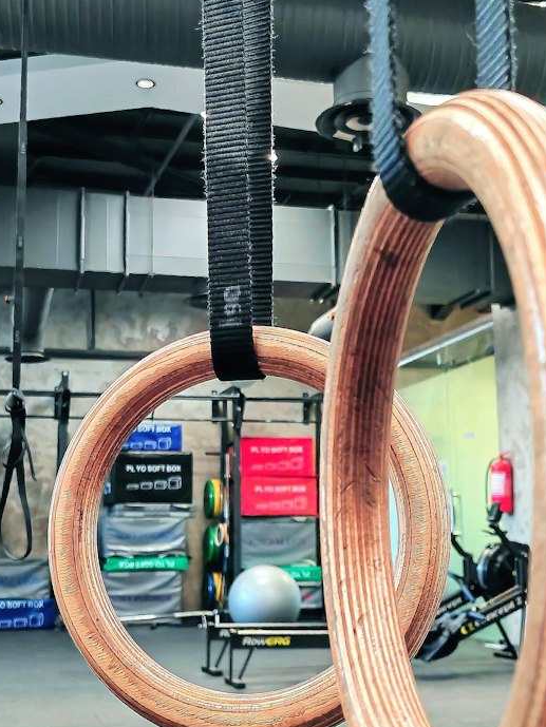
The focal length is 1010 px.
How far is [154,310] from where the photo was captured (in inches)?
440

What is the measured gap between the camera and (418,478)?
81cm

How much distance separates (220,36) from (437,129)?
0.35 metres

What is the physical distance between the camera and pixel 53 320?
10.8 meters

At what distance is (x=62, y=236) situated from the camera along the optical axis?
7573 millimetres

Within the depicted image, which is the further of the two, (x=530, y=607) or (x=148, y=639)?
(x=148, y=639)

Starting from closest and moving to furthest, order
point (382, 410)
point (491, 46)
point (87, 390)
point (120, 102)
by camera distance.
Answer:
point (491, 46) < point (382, 410) < point (120, 102) < point (87, 390)

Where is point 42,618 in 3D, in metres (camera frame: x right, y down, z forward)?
(-2.29, 2.54, 9.99)

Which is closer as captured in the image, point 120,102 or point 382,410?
point 382,410

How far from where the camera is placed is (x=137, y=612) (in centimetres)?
974

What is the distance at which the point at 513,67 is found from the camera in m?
0.48

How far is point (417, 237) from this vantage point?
0.54 meters

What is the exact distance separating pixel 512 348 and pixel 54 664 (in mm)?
4303

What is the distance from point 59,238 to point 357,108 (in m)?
3.64

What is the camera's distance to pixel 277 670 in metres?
6.88

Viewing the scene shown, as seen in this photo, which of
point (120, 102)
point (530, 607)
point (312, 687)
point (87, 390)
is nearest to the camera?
point (530, 607)

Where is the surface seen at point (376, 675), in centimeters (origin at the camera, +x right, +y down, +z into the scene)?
(6, 17, 56)

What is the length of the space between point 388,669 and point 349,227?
754 cm

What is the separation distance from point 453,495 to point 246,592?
4.16m

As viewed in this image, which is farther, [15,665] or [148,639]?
[148,639]

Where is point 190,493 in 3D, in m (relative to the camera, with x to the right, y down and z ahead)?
(-0.81, 1.29, 9.97)

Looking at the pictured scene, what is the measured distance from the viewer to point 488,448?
9014mm

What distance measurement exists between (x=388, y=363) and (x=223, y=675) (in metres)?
5.87
